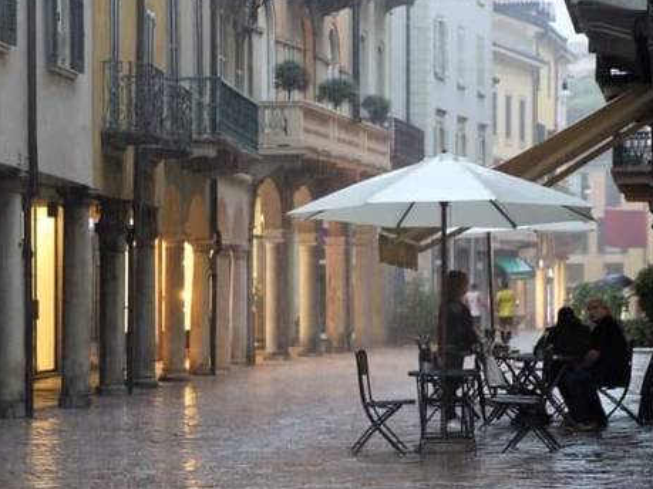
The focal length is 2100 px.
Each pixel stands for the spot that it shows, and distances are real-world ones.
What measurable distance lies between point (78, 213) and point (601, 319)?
332 inches

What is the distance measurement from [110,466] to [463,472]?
9.51 feet

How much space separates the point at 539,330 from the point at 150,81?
51428mm

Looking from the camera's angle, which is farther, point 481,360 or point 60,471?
point 481,360

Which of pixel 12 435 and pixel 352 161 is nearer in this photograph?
pixel 12 435

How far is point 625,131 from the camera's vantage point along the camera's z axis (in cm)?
2383

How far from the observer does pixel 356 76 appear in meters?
48.0

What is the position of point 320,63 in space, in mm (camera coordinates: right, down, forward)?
(-125, -3980, 46149)

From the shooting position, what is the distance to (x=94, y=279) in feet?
116

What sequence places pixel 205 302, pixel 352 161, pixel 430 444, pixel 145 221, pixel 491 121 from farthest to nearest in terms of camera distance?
pixel 491 121
pixel 352 161
pixel 205 302
pixel 145 221
pixel 430 444

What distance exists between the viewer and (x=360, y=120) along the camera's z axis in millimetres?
46031

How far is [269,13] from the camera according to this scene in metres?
41.6

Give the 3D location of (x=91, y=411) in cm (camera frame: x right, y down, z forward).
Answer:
(-280, 199, 2500)

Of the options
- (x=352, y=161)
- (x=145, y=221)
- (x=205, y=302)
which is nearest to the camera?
(x=145, y=221)

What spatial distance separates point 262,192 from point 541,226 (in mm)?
22048

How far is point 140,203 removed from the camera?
2936cm

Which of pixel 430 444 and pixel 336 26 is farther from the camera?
pixel 336 26

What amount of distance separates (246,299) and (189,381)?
679 cm

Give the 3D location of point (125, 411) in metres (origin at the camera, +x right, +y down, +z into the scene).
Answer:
(-2.37, 1.98, 24.83)

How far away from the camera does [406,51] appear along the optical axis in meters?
58.0

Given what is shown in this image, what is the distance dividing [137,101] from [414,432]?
9.10m

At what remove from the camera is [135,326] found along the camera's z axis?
1187 inches

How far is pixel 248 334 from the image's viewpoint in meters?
39.3
